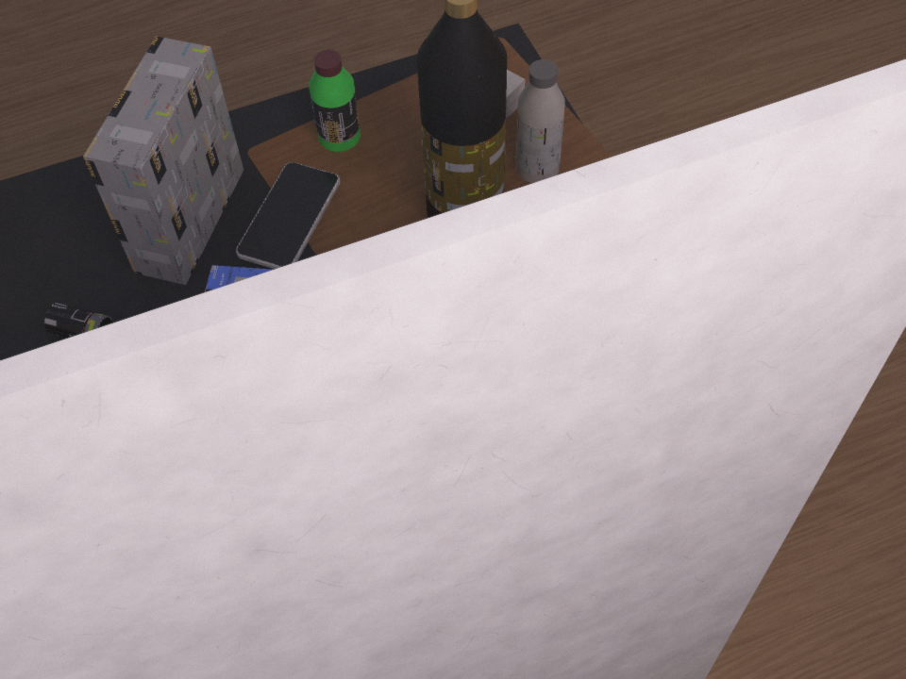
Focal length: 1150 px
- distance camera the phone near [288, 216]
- 1.30 metres
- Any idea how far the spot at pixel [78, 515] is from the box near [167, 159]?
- 0.58 metres
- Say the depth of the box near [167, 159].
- 1.15 metres
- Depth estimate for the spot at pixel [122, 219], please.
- 1.18 metres
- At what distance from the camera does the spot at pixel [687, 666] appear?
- 1.58 metres
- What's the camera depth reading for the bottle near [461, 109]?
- 1.11 metres
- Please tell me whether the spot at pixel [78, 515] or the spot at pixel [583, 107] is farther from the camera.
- The spot at pixel [583, 107]
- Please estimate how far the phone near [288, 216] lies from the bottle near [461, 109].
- 0.28 metres
